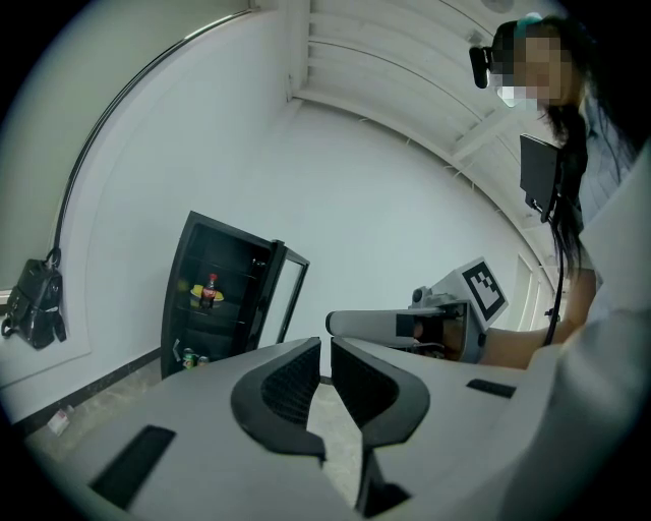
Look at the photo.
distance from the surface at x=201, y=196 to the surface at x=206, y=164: 0.22 meters
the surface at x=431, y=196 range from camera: 1.43 meters
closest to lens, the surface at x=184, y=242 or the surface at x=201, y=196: the surface at x=184, y=242
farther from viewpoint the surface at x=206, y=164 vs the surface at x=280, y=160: the surface at x=280, y=160
